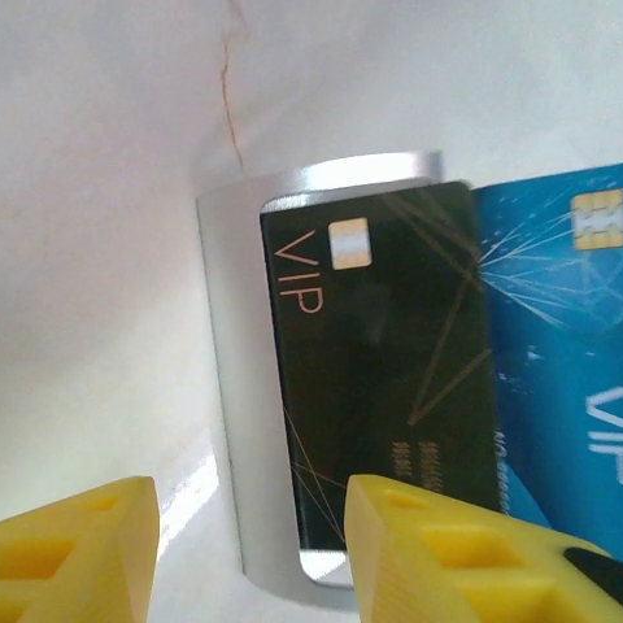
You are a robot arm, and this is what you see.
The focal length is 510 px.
**Would pushing the black card at (379, 377) to the right, as seen from the camera, move it toward the blue card at (580, 365)?**
yes

**If a line-scan sensor read this frame column by column starting from the left edge, which would it capture first, the blue card at (580, 365) or the black card at (379, 377)?**
the black card

